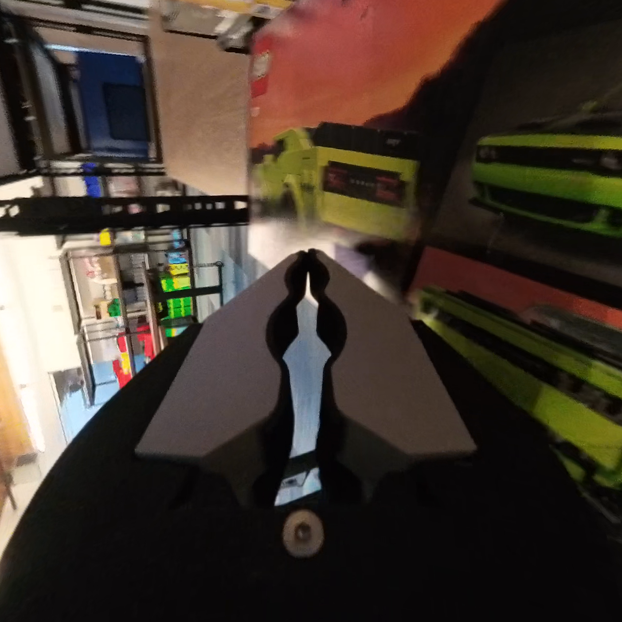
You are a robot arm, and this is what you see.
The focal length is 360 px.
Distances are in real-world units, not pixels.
Point (227, 332) and point (80, 72): distance? Reply in plain English.
Answer:
Roughly 2316mm.
I want the one farther from the camera, point (350, 354) or point (374, 287). Reply in plain English.
Answer:
That would be point (374, 287).
Identify the one closer to the camera: point (264, 384) or point (94, 175). Reply in plain English.
Answer:
Point (264, 384) sits closer.
Please report the distance between the lens and point (456, 44). Reply in plain English.
Answer:
About 86mm.
What's the distance to point (80, 72) from the camera position? Reply in plain English.
Answer:
Depth: 1705mm.
What's the distance to point (227, 332) from the camera position? Reply in plain English.
Answer:
93mm.
